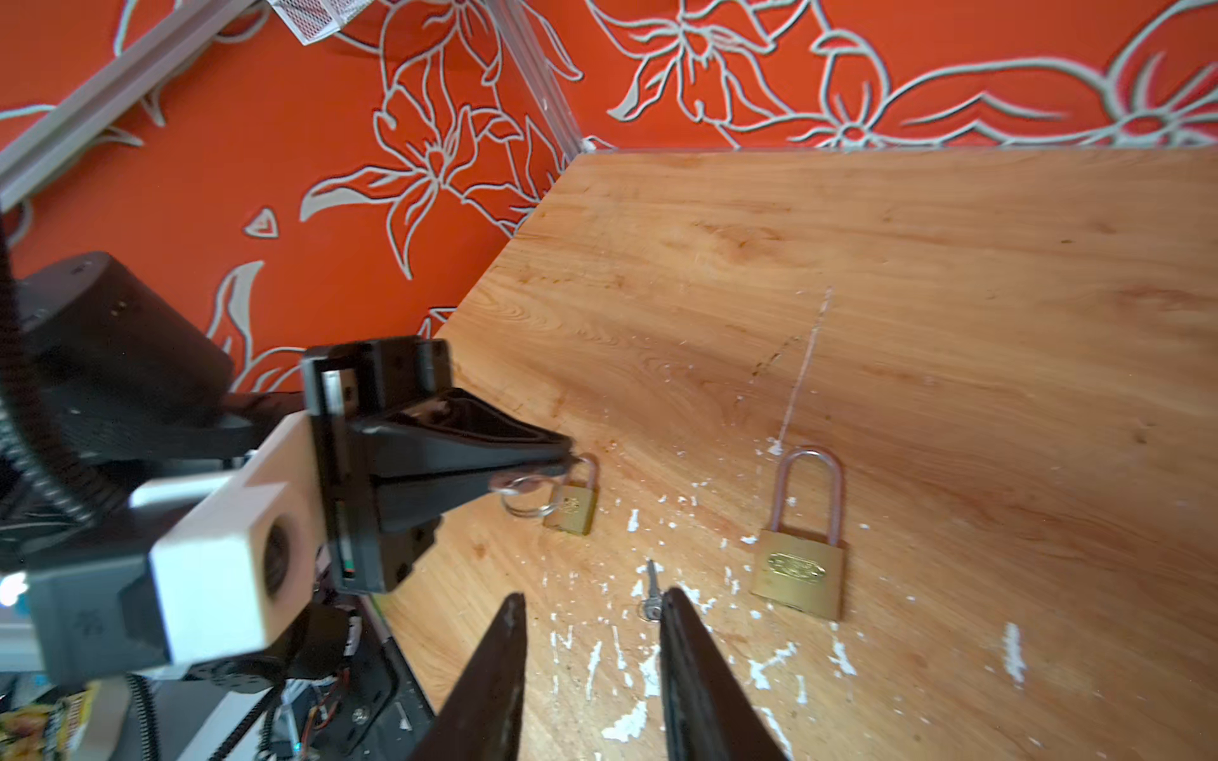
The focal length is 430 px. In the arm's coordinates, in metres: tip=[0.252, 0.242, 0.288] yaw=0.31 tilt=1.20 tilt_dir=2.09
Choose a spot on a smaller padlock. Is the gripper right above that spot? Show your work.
Smaller padlock: at (573, 500)
Spot straight below the gripper: (779, 691)
Gap right in the image: about -0.150 m
Gap up in the image: about 0.146 m
Image right, in the arm's axes = (cos(yaw), sin(yaw)) = (cos(0.31), sin(0.31)) = (0.952, 0.305)
Image up, in the arm's axes = (-sin(yaw), cos(yaw)) = (-0.305, 0.952)
Move = gap right * image right + gap up * image up = -0.150 * (0.952, 0.305) + 0.146 * (-0.305, 0.952) = (-0.187, 0.093) m
Target = tip + move = (0.252, 0.242) + (-0.187, 0.093) = (0.065, 0.335) m
Distance to move = sqrt((-0.187)^2 + 0.093^2) = 0.209 m
Lined up (within 0.02 m)? 0.209 >= 0.02, so no
